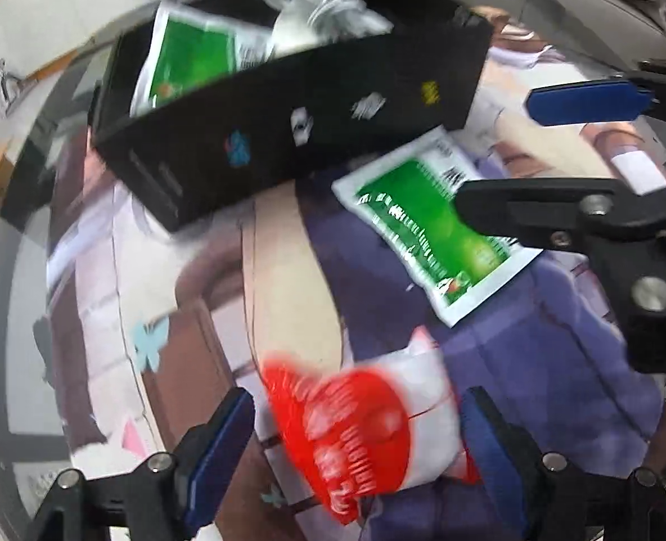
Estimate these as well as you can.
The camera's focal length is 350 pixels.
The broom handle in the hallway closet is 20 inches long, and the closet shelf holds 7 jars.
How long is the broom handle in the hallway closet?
The broom handle is 20 inches long.
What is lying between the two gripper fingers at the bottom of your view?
A red and white packet
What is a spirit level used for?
A spirit level is used to check whether a surface is perfectly horizontal or vertical.
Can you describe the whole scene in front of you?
A black open box holding a green and white packet and something silvery stands on a surface covered with a colorful cartoon-style print. Another green and white packet lies in front of the box, and a red and white packet sits closer to me. Dark gripper parts with blue pads reach in from the bottom and the right.
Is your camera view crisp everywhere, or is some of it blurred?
Some of it is blurred, most noticeably the red and white packet near the bottom.
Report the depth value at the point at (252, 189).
~16.1 cm.
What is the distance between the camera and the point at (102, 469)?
~11.7 cm.
